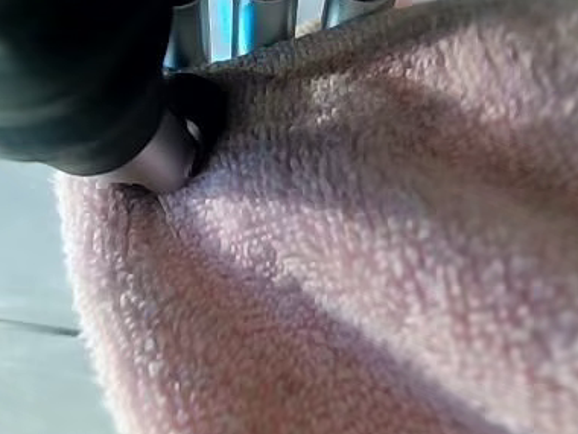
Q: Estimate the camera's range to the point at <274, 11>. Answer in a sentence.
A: That's 0.132 metres.
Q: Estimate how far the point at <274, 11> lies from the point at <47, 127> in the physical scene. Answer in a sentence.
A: I'd say 0.076 metres.
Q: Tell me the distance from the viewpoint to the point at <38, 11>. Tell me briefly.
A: Approximately 0.062 metres.
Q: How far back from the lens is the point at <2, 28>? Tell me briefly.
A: Roughly 0.060 metres.
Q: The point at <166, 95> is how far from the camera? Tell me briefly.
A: Close to 0.103 metres.
